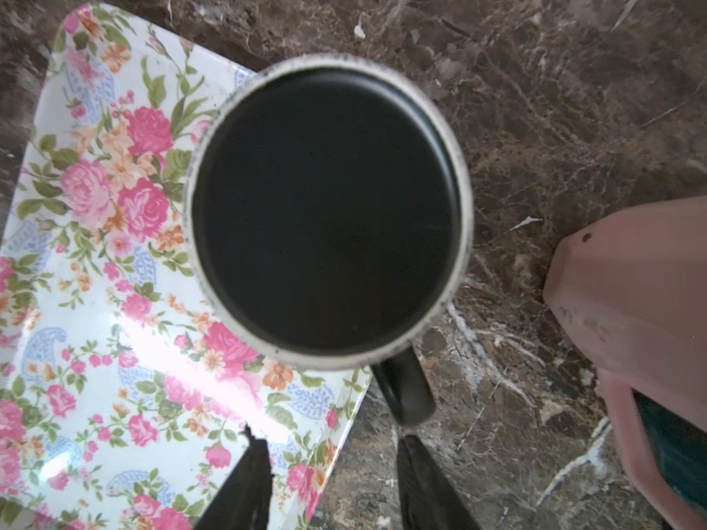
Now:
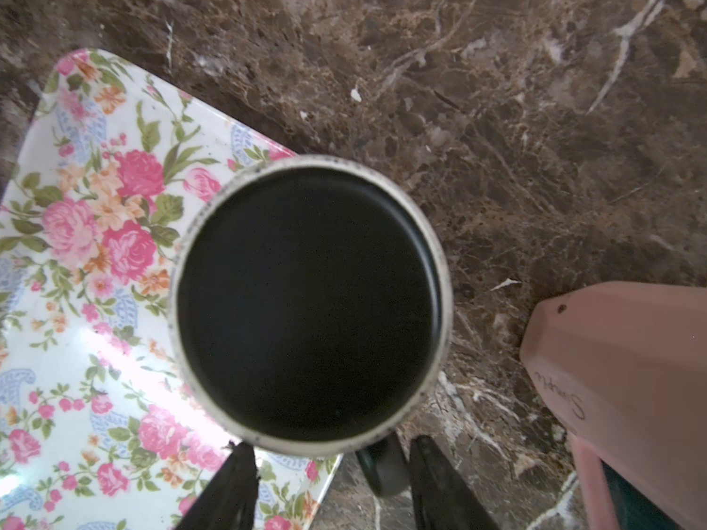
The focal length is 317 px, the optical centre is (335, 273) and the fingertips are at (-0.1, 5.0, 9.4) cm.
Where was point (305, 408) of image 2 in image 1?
[322, 323]
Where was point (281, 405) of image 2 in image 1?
[298, 321]
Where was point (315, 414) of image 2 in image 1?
[333, 329]
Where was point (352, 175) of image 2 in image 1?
[362, 73]
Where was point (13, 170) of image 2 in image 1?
[31, 134]
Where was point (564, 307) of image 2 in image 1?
[590, 235]
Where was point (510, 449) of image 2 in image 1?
[535, 395]
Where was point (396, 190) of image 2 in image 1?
[410, 86]
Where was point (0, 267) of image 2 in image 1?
[26, 229]
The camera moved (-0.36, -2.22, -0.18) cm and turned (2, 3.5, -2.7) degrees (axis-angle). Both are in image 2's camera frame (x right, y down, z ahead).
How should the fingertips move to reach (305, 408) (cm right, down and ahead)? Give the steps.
Same point in image 1: (322, 323)
Lens distortion: small
Without the rotation = (322, 323) rotated by (-2, -3.5, 2.7) degrees = (300, 334)
Disparity in y = 334 - 408 = -74 px
Pixels from centre = 334 - 273 = 61 px
Depth = (focal length × move down - pixels from centre × move ahead) / disparity = (317 × (-2.22) - 61 × (-0.18)) / (-74) = (-703.74 - (-10.98)) / (-74) = -692.76 / (-74) = 9.4 cm
Right of the camera ≈ -0.9 cm
Down from the camera ≈ 3.7 cm
Offset = (right, down, depth) - fingertips = (-0.9, 3.7, 9.4) - (-0.1, 5.0, 9.4) = (-0.8, -1.3, 0.0) cm
Between the fingers? maybe
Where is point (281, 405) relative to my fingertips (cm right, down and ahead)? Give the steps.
Same point in image 1: (298, 321)
Lens distortion: small
Without the rotation = (298, 321) rotated by (-2, -3.5, 2.7) degrees = (275, 331)
Disparity in y = 331 - 405 = -74 px
Pixels from centre = 331 - 273 = 58 px
Depth = (focal length × move down - pixels from centre × move ahead) / disparity = (317 × (-2.22) - 58 × (-0.18)) / (-74) = (-703.74 - (-10.44)) / (-74) = -693.3 / (-74) = 9.4 cm
Right of the camera ≈ -1.6 cm
Down from the camera ≈ 3.7 cm
Offset = (right, down, depth) - fingertips = (-1.6, 3.7, 9.4) - (-0.1, 5.0, 9.4) = (-1.5, -1.3, 0.0) cm
Between the fingers? maybe
